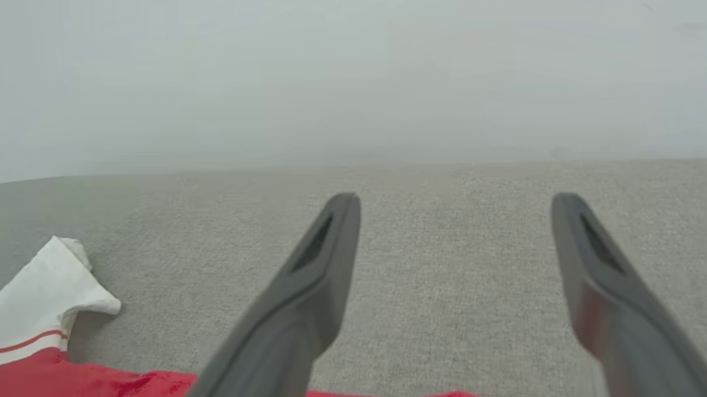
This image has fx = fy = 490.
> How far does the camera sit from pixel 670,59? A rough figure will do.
48 cm
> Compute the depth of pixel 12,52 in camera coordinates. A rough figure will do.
79 cm
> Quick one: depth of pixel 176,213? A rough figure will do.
48 cm
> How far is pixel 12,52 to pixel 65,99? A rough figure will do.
9 cm
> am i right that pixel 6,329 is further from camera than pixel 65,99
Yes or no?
no
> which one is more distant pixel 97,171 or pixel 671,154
pixel 97,171
